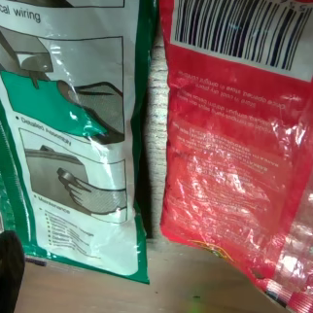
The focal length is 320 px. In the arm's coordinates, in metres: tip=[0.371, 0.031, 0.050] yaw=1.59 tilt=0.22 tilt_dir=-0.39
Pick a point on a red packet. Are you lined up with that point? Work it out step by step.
Red packet: pixel (255, 177)
Spot straight below the gripper: (182, 174)
Offset right in the picture ≈ 0.025 m
Offset up in the picture ≈ 0.009 m
Picture right, in the arm's axes = (cos(yaw), sin(yaw)) = (cos(1.59), sin(1.59)) = (-0.019, 1.000)
Picture up, in the arm's axes = (-sin(yaw), cos(yaw)) = (-1.000, -0.019)
Move = offset right × picture right + offset up × picture up = 0.025 × (-0.019, 1.000) + 0.009 × (-1.000, -0.019) = (-0.009, 0.025) m
New position = tip + move = (0.371, 0.031) + (-0.009, 0.025) = (0.362, 0.056) m
Length of the move = √((-0.009)² + 0.025²) = 0.027 m
Lined up (within 0.02 m)? 0.027 ≥ 0.02, so no
